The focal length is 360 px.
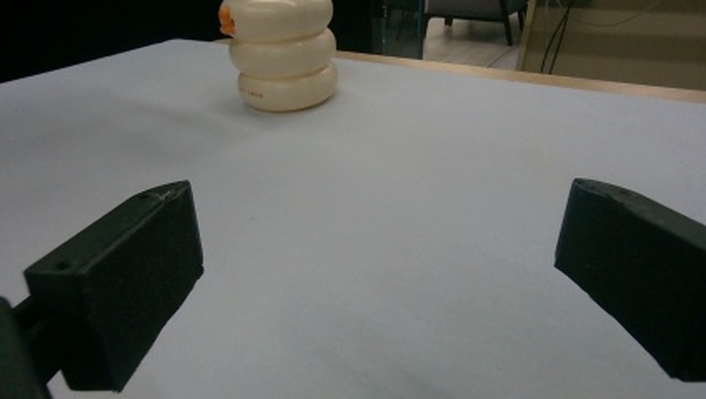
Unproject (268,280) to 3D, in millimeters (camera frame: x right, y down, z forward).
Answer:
(-42, 41, 180)

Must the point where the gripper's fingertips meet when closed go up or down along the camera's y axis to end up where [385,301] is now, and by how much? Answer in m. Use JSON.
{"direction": "down", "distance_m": 0.040}

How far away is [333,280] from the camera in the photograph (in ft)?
0.583

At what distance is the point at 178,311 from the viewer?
17.0cm

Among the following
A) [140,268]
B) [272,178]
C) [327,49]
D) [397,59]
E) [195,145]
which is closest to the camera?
[140,268]

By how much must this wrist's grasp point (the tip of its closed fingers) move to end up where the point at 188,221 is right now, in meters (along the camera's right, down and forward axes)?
(-0.047, -0.001, -0.028)

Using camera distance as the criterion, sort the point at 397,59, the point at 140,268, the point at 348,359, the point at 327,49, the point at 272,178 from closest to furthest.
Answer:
the point at 140,268
the point at 348,359
the point at 272,178
the point at 327,49
the point at 397,59

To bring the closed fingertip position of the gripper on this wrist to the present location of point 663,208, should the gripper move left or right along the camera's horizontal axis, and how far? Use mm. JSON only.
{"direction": "right", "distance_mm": 54}

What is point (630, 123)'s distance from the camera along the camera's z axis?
0.287 meters

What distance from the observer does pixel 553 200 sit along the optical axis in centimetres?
21.6

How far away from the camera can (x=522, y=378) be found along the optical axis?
0.437 ft

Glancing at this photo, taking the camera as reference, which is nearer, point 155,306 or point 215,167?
point 155,306

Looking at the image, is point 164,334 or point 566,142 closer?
point 164,334

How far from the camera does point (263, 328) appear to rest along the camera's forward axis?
0.158m

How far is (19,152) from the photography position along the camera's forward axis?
31.7cm

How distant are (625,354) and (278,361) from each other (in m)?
0.134

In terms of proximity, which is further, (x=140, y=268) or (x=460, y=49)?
(x=460, y=49)

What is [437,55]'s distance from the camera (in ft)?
9.742

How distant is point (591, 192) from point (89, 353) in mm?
103

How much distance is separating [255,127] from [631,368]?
0.303 metres

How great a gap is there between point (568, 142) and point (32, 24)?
0.988 metres

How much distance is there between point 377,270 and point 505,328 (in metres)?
0.063

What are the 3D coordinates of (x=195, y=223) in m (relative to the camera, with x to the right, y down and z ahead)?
(-0.038, 0.006, 0.087)

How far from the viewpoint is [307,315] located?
6.40 inches

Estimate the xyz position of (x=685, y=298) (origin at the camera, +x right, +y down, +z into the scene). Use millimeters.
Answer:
(58, 17, 63)

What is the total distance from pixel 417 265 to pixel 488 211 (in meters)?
0.062

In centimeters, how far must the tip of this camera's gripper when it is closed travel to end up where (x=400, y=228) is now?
9.5
